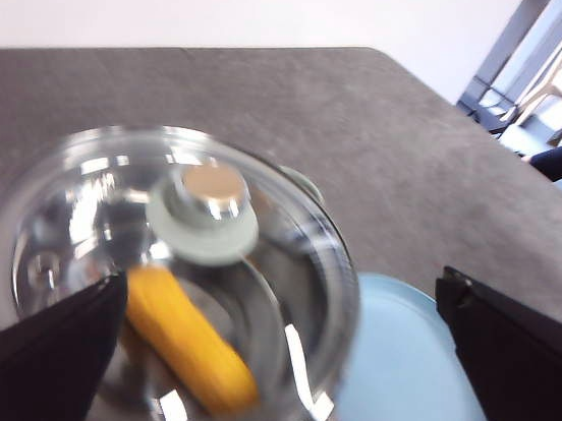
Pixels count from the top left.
What is the depth value of the lid? (in cm)
32.7cm

What would the yellow corn measure tip to tip? (in cm)
12.5cm

Find the distance between the yellow corn and the camera. (in cm)
31.4cm

